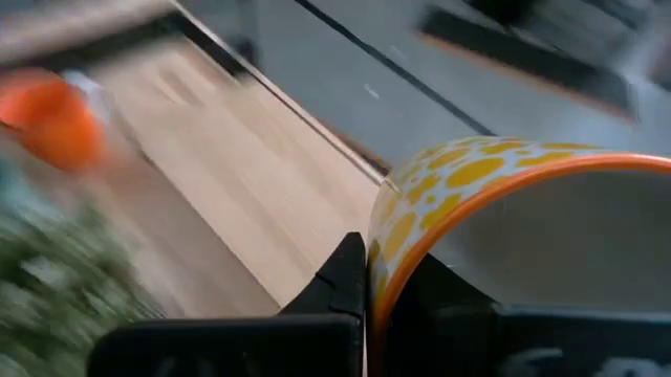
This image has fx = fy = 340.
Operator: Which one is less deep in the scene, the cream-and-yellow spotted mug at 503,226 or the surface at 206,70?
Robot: The cream-and-yellow spotted mug at 503,226
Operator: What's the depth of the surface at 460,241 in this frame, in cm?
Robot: 14 cm
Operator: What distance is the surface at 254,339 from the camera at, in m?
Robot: 0.03 m
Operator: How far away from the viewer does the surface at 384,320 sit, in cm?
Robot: 7 cm
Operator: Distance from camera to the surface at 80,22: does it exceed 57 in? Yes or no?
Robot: No
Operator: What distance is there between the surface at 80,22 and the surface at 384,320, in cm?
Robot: 85 cm
